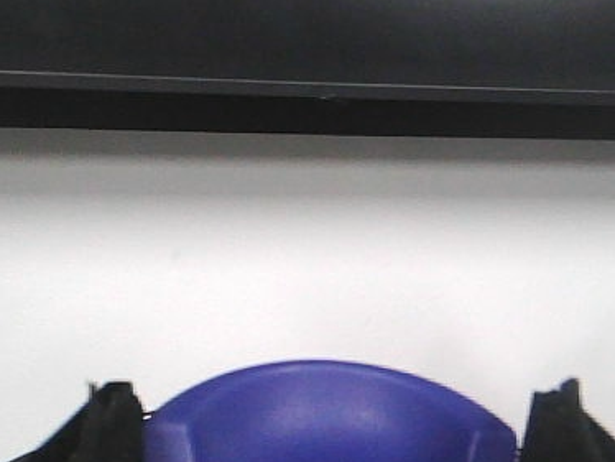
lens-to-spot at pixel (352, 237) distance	16.7 in.
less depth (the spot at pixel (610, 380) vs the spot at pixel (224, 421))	The spot at pixel (224, 421).
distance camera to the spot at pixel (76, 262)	16.0 in.
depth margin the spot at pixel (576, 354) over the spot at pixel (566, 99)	4.6 in.
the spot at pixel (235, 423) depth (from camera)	4.8 in.
